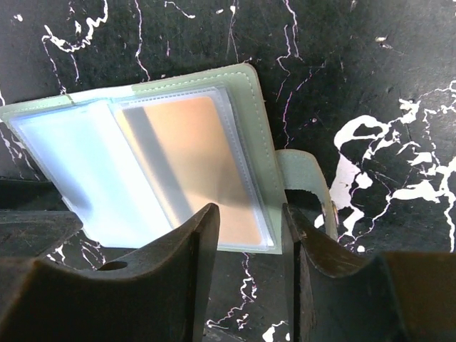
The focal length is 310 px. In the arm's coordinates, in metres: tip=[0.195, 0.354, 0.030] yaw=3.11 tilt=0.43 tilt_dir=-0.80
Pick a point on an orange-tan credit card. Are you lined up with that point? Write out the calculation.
Orange-tan credit card: pixel (189, 160)
Going straight down, the gripper lands at: (254, 199)
Gap right in the image: about -0.033 m
Gap up in the image: about 0.018 m
Image right, in the arm's axes = (cos(yaw), sin(yaw)) = (cos(3.11), sin(3.11)) = (-1.000, 0.032)
Image up, in the arm's axes = (-sin(yaw), cos(yaw)) = (-0.032, -1.000)
Move = gap right * image right + gap up * image up = -0.033 * (-1.000, 0.032) + 0.018 * (-0.032, -1.000) = (0.032, -0.019) m
Target = tip + move = (0.195, 0.354) + (0.032, -0.019) = (0.227, 0.335) m
Length of the move = sqrt(0.032^2 + (-0.019)^2) = 0.037 m
Lined up (within 0.02 m)? 0.037 >= 0.02, so no
